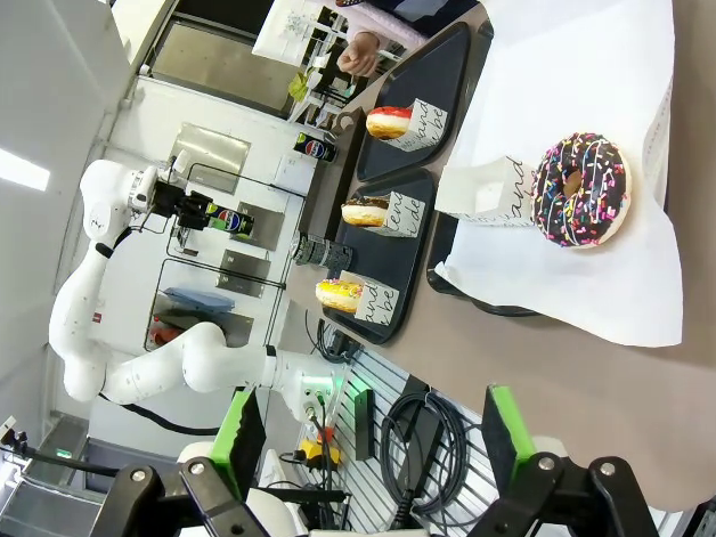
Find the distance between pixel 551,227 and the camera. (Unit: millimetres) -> Pixel 551,227 sits about 303 millimetres away.
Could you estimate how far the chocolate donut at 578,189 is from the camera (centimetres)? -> Approximately 27.9 centimetres.
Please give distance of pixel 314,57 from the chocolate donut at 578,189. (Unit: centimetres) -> About 276.6 centimetres, straight-line.
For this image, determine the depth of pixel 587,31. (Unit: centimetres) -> About 31.3 centimetres from the camera.
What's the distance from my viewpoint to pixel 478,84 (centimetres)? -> Approximately 46.8 centimetres.
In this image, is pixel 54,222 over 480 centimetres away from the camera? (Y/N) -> N.
